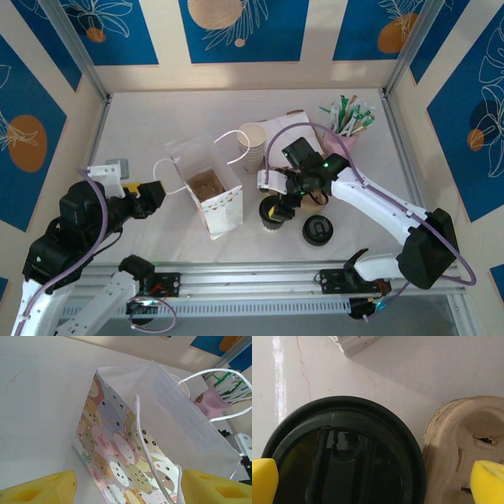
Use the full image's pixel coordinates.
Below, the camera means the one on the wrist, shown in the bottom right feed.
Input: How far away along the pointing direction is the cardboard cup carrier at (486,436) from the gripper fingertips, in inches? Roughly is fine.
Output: 3 in more.
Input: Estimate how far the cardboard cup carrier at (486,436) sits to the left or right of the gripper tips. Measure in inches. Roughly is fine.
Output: Close to 4 in to the right.
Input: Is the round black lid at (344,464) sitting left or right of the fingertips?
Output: Left, that's it.
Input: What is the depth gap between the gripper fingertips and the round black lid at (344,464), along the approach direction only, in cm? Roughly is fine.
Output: Something like 1 cm.
